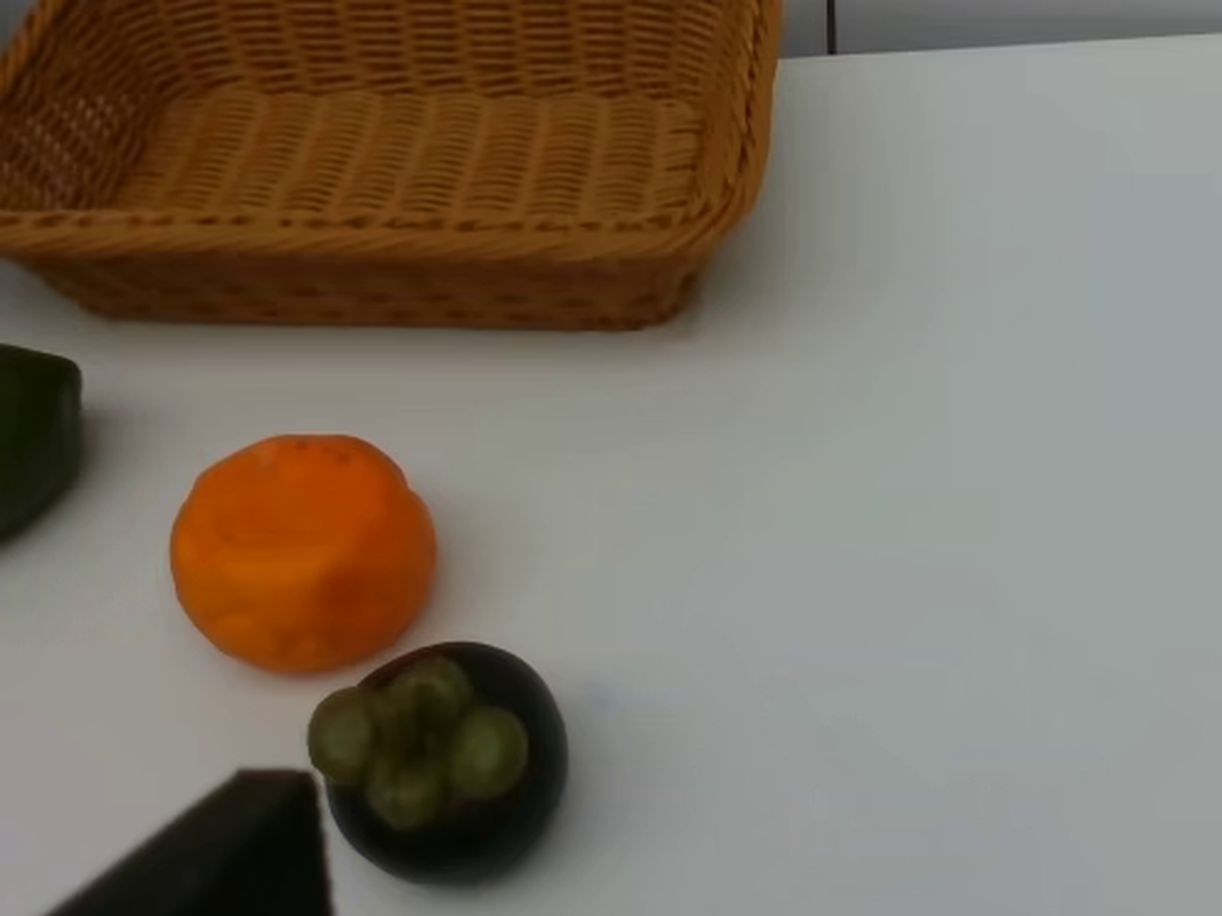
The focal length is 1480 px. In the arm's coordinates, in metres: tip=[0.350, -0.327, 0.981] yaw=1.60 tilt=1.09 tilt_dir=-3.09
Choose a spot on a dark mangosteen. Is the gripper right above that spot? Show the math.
Dark mangosteen: at (448, 759)
Spot straight below the gripper: below the picture
Error right in the picture ≈ -0.098 m
Error up in the picture ≈ 0.130 m
Picture right, in the arm's axes = (cos(yaw), sin(yaw)) = (cos(1.60), sin(1.60)) = (-0.029, 1.000)
Picture up, in the arm's axes = (-sin(yaw), cos(yaw)) = (-1.000, -0.029)
Move = error right * picture right + error up * picture up = -0.098 * (-0.029, 1.000) + 0.130 * (-1.000, -0.029) = (-0.127, -0.102) m
Target = tip + move = (0.350, -0.327) + (-0.127, -0.102) = (0.223, -0.429) m
Distance to move = sqrt((-0.127)^2 + (-0.102)^2) = 0.163 m
Lined up (within 0.02 m)? 0.163 >= 0.02, so no
